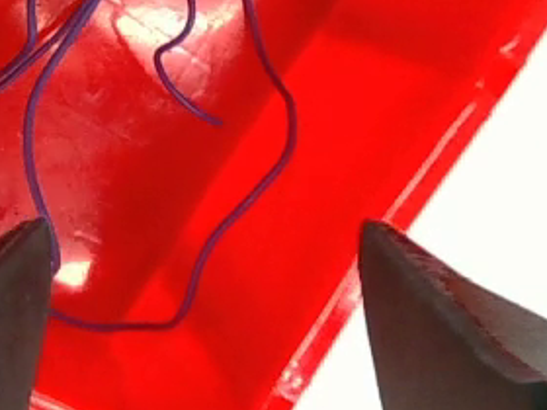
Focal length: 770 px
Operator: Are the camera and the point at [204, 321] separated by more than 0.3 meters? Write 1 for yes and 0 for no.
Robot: 0
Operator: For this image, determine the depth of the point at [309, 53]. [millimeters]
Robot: Approximately 227 millimeters.
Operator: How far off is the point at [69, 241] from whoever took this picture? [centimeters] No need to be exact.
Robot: Approximately 22 centimeters.
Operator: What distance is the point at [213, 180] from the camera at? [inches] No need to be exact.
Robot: Approximately 9 inches.
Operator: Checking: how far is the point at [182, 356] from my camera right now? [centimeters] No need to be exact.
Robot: Approximately 21 centimeters.
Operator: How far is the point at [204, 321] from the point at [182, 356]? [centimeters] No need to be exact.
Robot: Approximately 1 centimeter.
